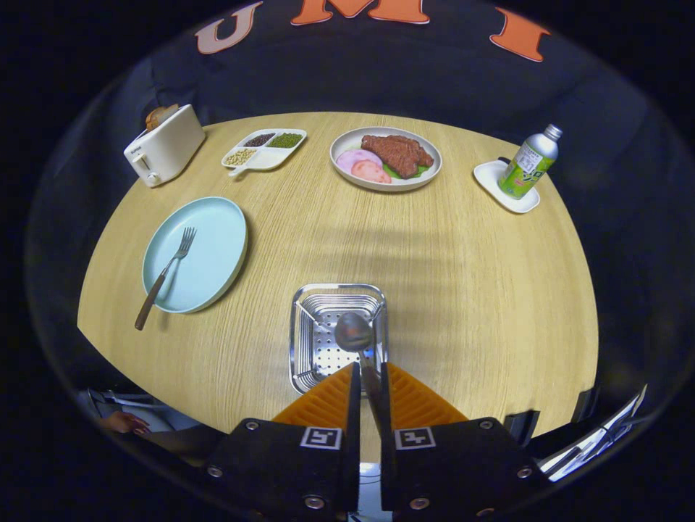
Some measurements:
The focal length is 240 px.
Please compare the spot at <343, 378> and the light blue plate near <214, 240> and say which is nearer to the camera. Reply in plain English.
That would be the spot at <343, 378>.
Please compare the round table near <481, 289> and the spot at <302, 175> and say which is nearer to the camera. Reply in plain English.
That would be the round table near <481, 289>.
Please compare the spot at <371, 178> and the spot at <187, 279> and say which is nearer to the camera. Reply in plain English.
That would be the spot at <187, 279>.
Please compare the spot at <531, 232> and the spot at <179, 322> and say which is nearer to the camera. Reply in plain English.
That would be the spot at <179, 322>.
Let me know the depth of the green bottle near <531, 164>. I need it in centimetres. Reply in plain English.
The depth is 28.3 cm.
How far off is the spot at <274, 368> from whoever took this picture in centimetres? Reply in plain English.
I'd estimate 25.2 cm.
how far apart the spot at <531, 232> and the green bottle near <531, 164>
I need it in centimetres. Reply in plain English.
My estimate is 14.3 cm.
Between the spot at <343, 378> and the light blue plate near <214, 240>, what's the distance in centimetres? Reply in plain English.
Around 31.5 cm, point to point.
